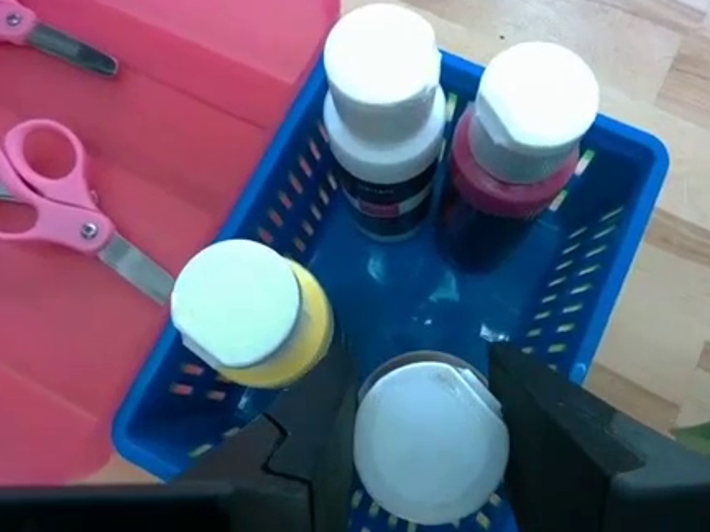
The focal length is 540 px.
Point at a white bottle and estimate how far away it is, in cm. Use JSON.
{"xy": [387, 99], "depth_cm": 11.8}
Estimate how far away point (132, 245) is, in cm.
22.1
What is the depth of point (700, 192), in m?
0.224
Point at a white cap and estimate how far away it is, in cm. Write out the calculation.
Location: (237, 291)
Opposite edges: (189, 348), (281, 257)
Apparent size = √((281 - 189)² + (348 - 257)²) = 129 px
Physical size ≈ 2.6 cm
Distance = focal length × physical size / apparent size = 540 × 2.6 / 129 = 10.9 cm
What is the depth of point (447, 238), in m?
0.191
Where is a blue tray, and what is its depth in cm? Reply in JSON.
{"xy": [411, 304], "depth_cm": 21.3}
